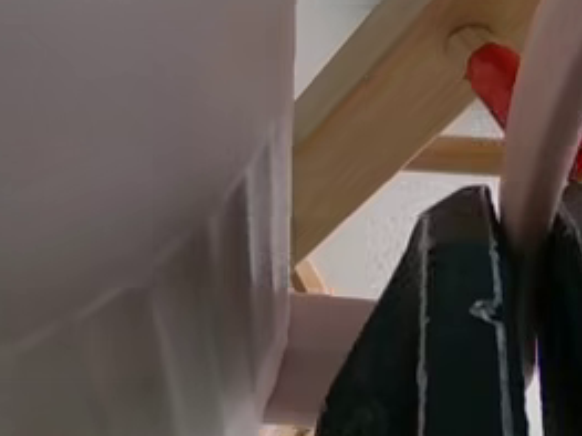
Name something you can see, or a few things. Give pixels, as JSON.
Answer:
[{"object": "red-tipped peg", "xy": [510, 82]}]

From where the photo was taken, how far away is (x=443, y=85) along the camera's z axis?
143 mm

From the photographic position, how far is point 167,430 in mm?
100

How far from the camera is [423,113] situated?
0.491 feet

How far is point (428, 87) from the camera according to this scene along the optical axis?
14.4 centimetres

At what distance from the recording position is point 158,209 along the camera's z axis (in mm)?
81

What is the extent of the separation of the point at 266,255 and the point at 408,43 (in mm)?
52

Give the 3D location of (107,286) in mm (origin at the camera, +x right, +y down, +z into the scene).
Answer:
(-16, 6, 84)

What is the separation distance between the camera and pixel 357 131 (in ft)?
0.508

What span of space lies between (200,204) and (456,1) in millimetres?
61

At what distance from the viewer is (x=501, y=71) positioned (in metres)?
0.120

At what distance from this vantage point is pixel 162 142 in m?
0.077

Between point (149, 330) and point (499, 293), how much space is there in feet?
0.119

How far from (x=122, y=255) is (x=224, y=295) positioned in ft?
0.050

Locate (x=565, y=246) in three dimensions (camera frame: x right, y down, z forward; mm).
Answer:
(24, 3, 76)
